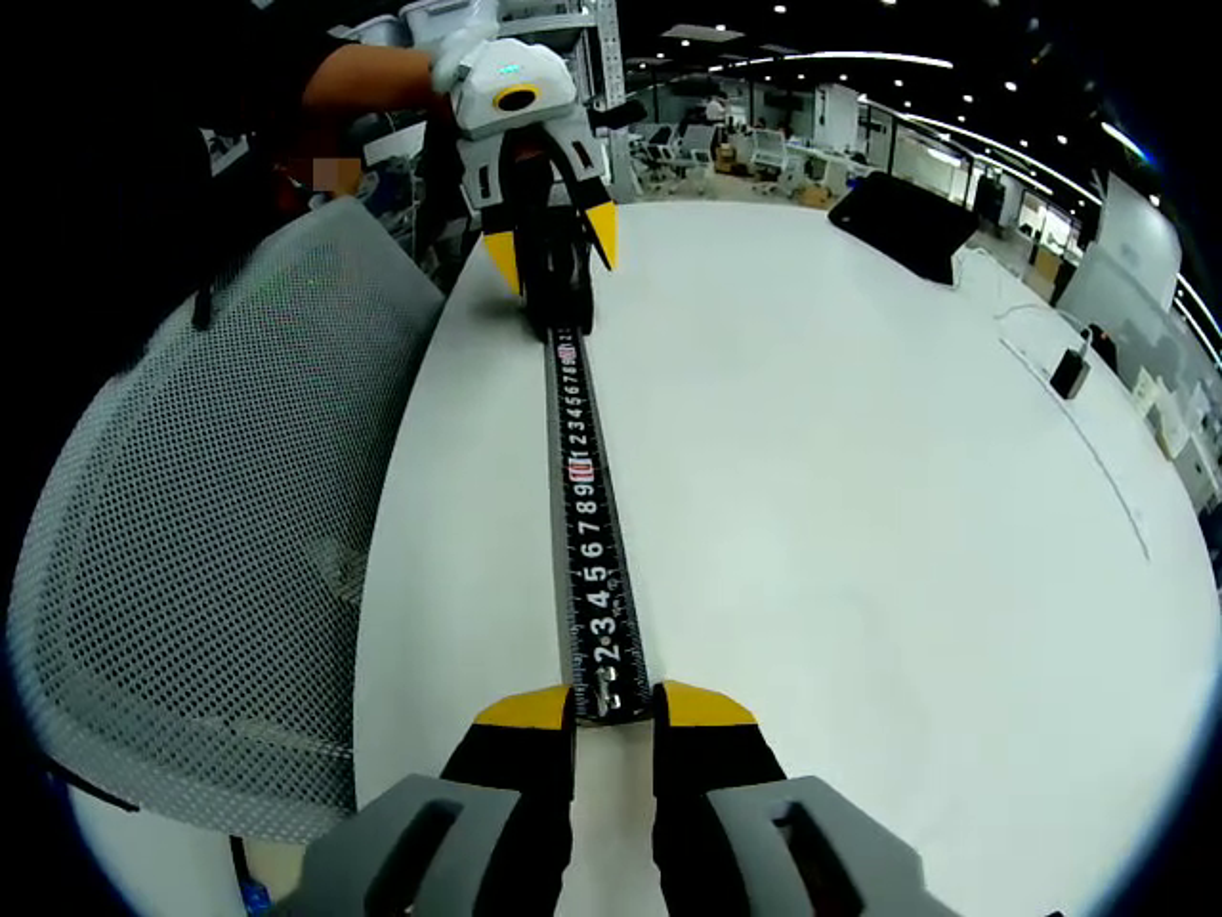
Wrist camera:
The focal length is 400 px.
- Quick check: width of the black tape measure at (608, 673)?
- roughly 0.026 meters
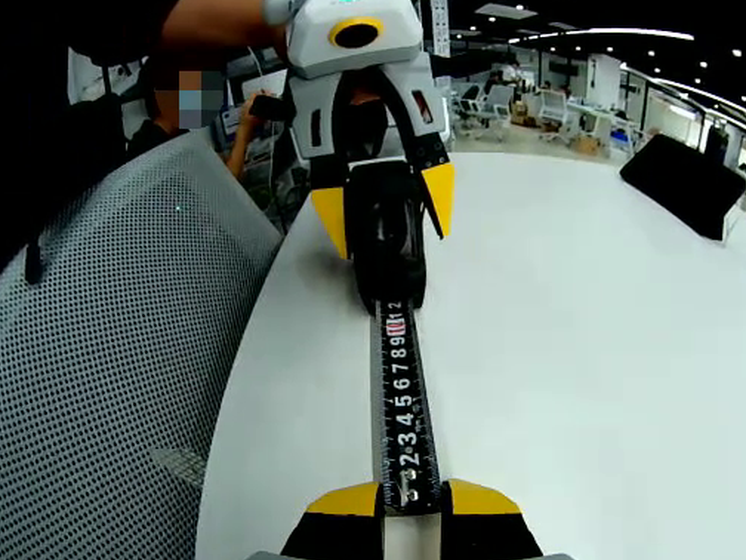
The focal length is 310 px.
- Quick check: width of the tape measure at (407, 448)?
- roughly 0.023 meters
